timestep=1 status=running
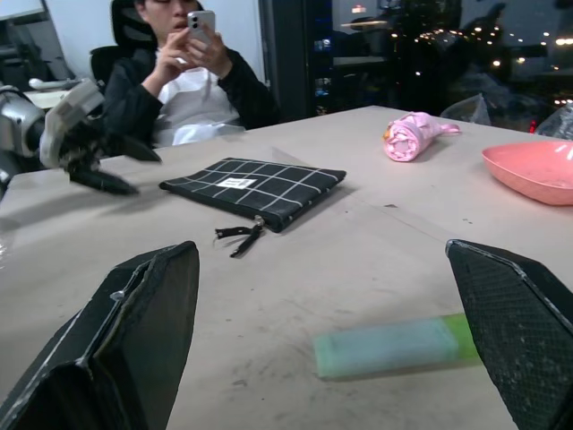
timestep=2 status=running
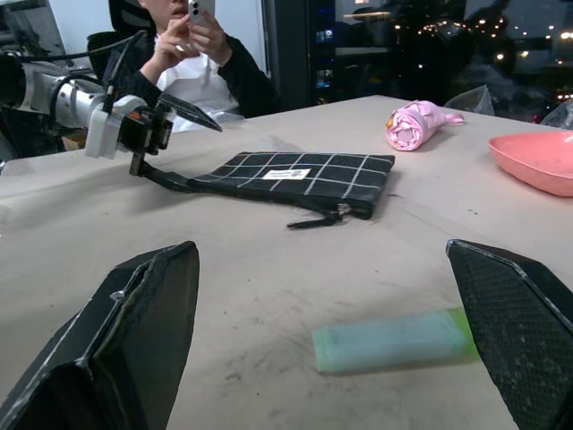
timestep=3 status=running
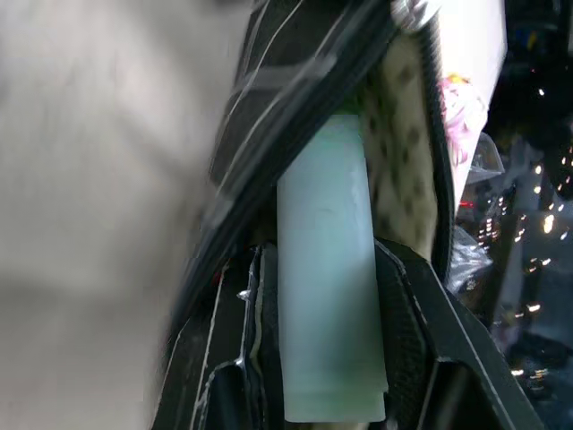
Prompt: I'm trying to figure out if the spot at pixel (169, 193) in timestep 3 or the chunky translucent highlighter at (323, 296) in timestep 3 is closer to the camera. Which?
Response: chunky translucent highlighter at (323, 296) in timestep 3

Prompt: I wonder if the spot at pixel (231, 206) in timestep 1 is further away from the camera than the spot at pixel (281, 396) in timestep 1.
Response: Yes

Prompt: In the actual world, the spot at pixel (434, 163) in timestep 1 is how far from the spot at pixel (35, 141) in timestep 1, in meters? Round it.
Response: 0.51

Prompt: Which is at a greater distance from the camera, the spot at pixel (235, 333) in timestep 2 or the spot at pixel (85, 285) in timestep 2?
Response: spot at pixel (85, 285) in timestep 2

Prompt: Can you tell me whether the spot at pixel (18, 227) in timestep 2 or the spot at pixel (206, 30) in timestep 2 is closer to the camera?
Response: spot at pixel (18, 227) in timestep 2

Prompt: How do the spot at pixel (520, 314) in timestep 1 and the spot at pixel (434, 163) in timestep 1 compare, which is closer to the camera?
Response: spot at pixel (520, 314) in timestep 1

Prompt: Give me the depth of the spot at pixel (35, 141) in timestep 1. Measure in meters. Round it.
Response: 0.41

